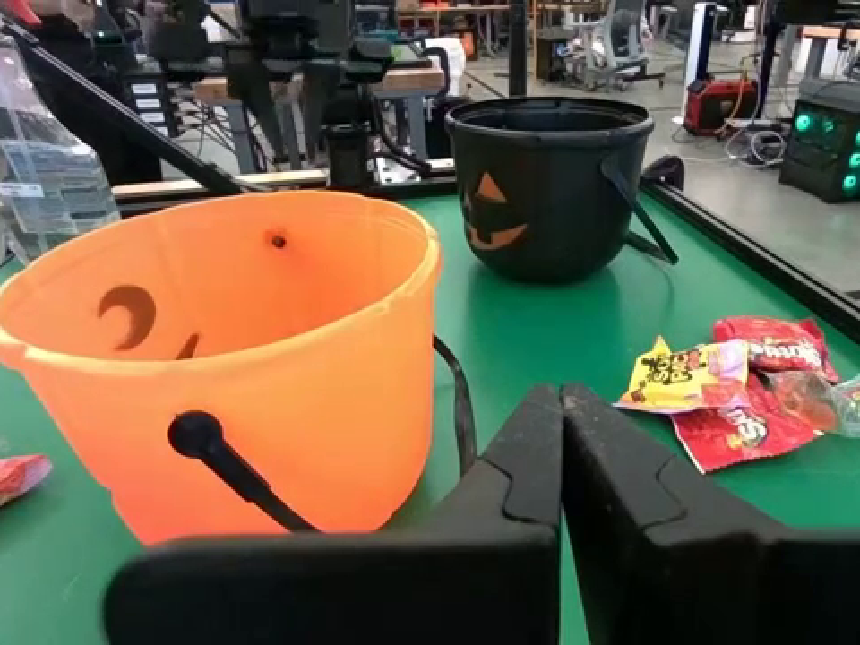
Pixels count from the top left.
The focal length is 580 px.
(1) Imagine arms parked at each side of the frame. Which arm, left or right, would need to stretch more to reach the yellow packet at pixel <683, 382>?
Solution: Left.
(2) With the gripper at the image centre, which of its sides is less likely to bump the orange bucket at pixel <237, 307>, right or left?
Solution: Right.
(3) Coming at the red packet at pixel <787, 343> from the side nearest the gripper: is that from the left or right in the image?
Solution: Left.
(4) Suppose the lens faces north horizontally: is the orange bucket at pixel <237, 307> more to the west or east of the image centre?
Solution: West.
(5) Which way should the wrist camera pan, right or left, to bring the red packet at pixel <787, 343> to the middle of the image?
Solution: Right.
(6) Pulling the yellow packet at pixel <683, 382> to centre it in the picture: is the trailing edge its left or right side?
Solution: Right.
